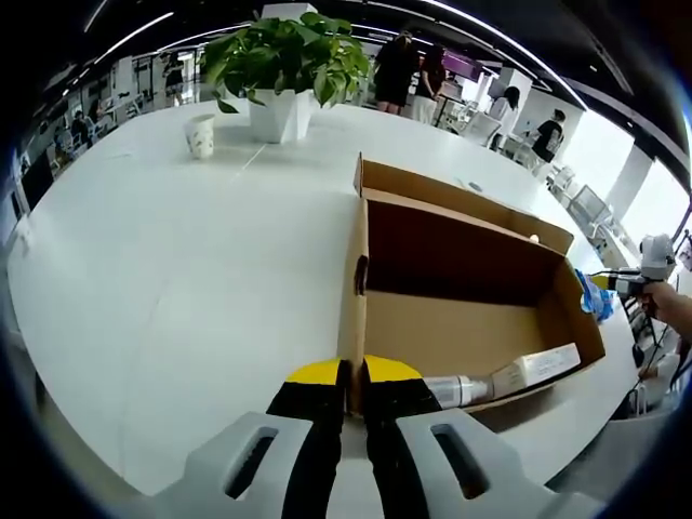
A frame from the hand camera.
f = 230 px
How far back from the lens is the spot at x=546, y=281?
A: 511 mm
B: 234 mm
B
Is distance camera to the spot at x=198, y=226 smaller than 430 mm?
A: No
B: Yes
B
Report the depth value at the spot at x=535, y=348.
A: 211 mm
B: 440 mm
A
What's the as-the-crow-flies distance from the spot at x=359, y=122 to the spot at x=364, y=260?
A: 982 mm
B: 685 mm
B
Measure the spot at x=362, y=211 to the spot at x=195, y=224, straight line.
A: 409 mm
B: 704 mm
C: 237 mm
C
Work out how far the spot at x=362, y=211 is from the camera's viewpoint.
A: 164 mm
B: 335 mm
A
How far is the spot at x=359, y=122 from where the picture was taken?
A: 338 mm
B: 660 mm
B
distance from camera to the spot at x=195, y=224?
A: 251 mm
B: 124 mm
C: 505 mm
A
